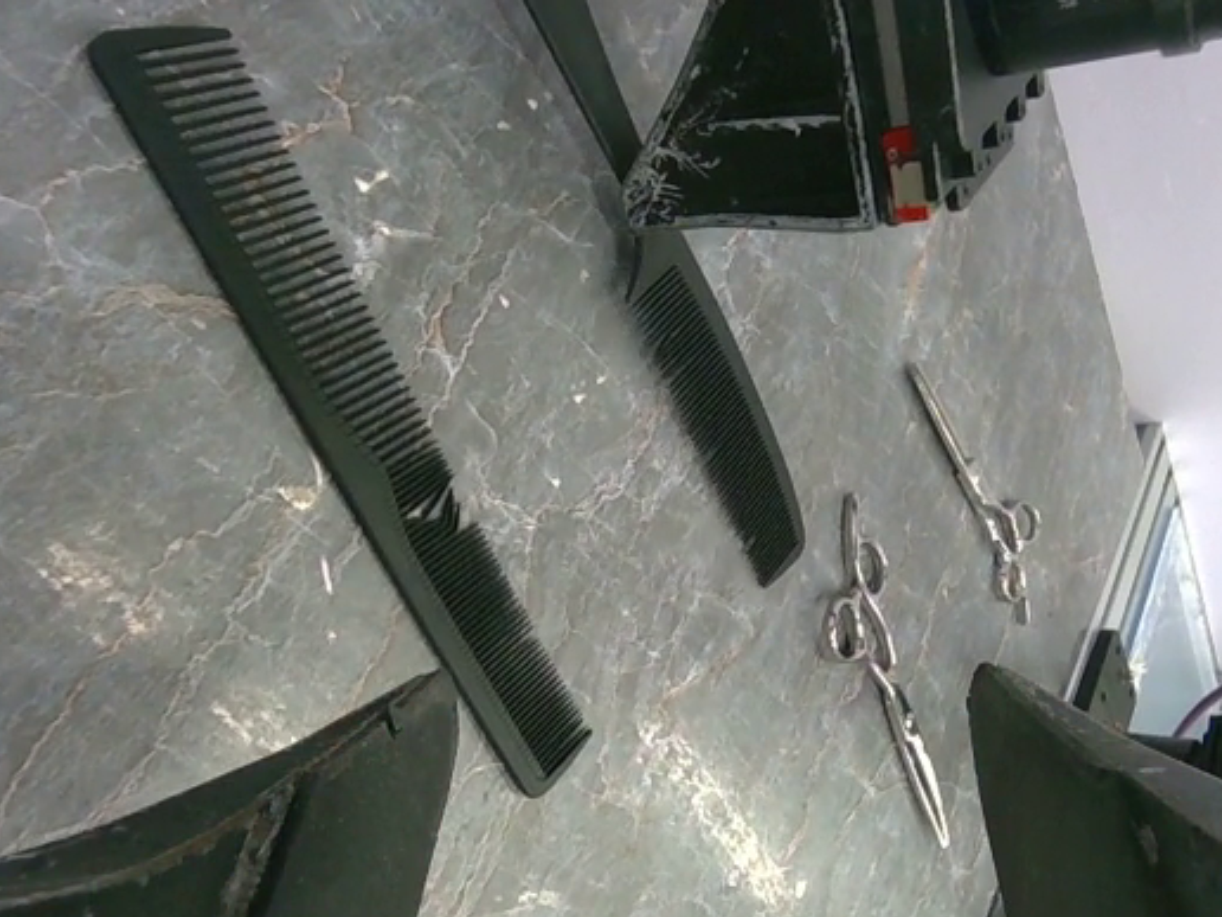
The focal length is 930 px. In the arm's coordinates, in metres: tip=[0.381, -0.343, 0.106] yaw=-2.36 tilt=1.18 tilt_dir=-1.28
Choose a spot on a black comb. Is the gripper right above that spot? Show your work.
Black comb: at (190, 105)
Going straight down, the gripper lands at: (398, 675)
Gap right in the image ~ -0.053 m
Gap up in the image ~ 0.112 m
Image right, in the arm's axes = (cos(yaw), sin(yaw)) = (cos(-2.36), sin(-2.36)) = (-0.710, -0.704)
Image up, in the arm's axes = (-sin(yaw), cos(yaw)) = (0.704, -0.710)
Move = gap right * image right + gap up * image up = -0.053 * (-0.710, -0.704) + 0.112 * (0.704, -0.710) = (0.116, -0.042) m
Goal = tip + move = (0.381, -0.343) + (0.116, -0.042) = (0.497, -0.385) m
Length of the move = sqrt(0.116**2 + (-0.042)**2) = 0.123 m
Lined up (within 0.02 m)? 0.123 >= 0.02, so no
